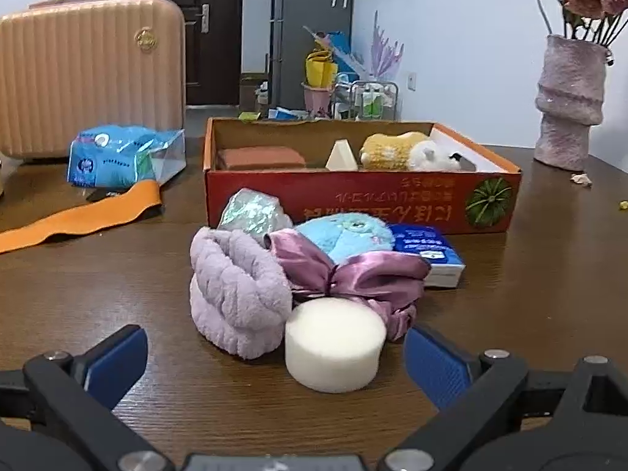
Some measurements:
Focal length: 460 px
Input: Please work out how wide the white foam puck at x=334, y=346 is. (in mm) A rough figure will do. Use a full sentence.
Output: For the white foam puck at x=334, y=346, the width is 55 mm.
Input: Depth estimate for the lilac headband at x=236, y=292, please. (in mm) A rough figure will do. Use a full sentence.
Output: The lilac headband at x=236, y=292 lies at roughly 260 mm from the camera.
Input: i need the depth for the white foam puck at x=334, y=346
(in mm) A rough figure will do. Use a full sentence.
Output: Relative to the camera, the white foam puck at x=334, y=346 sits at a depth of 247 mm.
